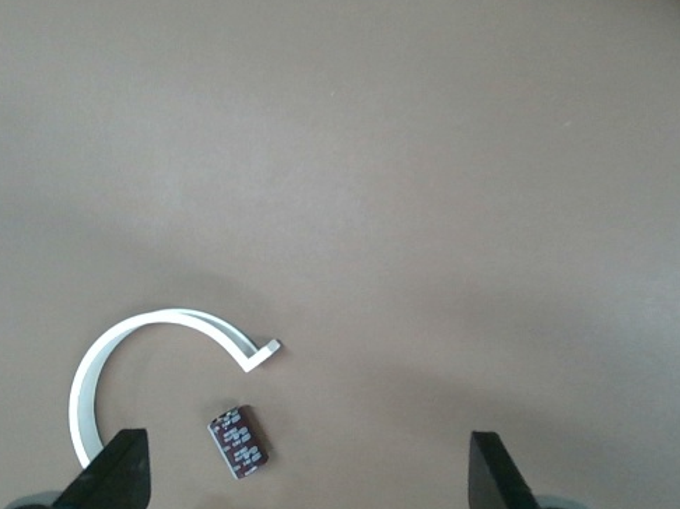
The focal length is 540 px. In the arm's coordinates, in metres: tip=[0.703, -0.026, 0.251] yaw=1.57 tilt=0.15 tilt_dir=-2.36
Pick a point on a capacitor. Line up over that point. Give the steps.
Capacitor: pixel (238, 442)
Spot straight below the gripper: (365, 341)
Offset right in the picture ≈ -0.095 m
Offset up in the picture ≈ -0.072 m
Picture right, in the arm's axes = (cos(yaw), sin(yaw)) = (cos(1.57), sin(1.57)) = (0.001, 1.000)
Picture up, in the arm's axes = (-sin(yaw), cos(yaw)) = (-1.000, 0.001)
Move = offset right * picture right + offset up * picture up = -0.095 * (0.001, 1.000) + (-0.072) * (-1.000, 0.001) = (0.072, -0.095) m
Target = tip + move = (0.703, -0.026) + (0.072, -0.095) = (0.775, -0.121) m
Distance to move = sqrt(0.072^2 + (-0.095)^2) = 0.119 m
Lined up before the move (within 0.02 m)? 0.119 >= 0.02, so no
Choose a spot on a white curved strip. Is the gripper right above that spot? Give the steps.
White curved strip: pixel (107, 343)
Spot straight below the gripper: (365, 341)
Offset right in the picture ≈ -0.201 m
Offset up in the picture ≈ 0.002 m
Picture right, in the arm's axes = (cos(yaw), sin(yaw)) = (cos(1.57), sin(1.57)) = (0.001, 1.000)
Picture up, in the arm's axes = (-sin(yaw), cos(yaw)) = (-1.000, 0.001)
Move = offset right * picture right + offset up * picture up = -0.201 * (0.001, 1.000) + 0.002 * (-1.000, 0.001) = (-0.002, -0.201) m
Target = tip + move = (0.703, -0.026) + (-0.002, -0.201) = (0.701, -0.227) m
Distance to move = sqrt((-0.002)^2 + (-0.201)^2) = 0.201 m
Lined up (within 0.02 m)? 0.201 >= 0.02, so no
